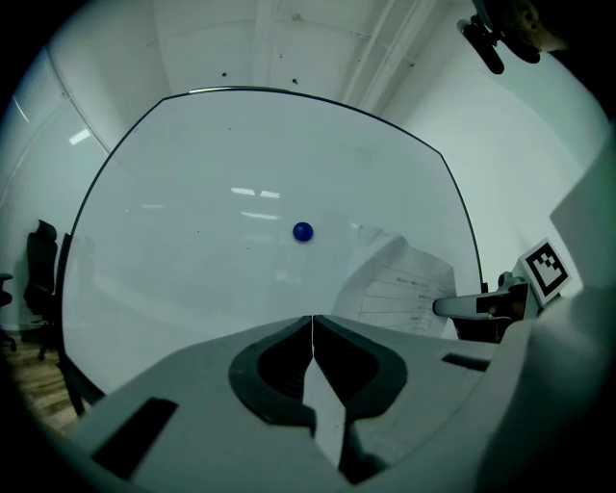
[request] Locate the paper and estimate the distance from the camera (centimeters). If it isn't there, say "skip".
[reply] x=403, y=294, 21.6 centimetres
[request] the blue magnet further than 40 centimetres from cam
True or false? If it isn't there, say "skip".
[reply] False
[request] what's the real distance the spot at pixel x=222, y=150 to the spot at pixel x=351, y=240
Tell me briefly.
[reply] Just about 29.3 centimetres.
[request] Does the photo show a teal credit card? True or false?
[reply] False
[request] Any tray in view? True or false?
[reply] False
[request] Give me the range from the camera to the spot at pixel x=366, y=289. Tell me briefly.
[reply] Looks like 20.6 centimetres.
